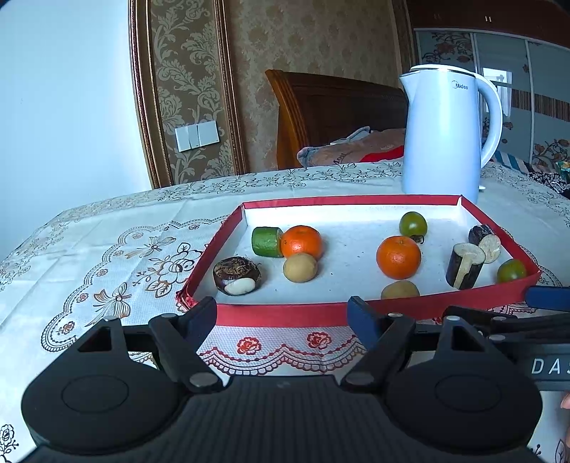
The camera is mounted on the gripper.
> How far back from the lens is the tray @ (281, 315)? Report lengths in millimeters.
Roughly 190 millimeters from the viewpoint.
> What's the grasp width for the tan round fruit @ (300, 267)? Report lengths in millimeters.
Something like 32 millimeters.
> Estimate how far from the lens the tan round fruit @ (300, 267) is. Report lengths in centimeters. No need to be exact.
Roughly 24 centimeters from the viewpoint.
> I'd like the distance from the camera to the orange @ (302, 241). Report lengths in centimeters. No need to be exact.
Roughly 26 centimeters from the viewpoint.
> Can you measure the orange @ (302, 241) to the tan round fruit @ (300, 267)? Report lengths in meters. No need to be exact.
The distance is about 0.03 meters.
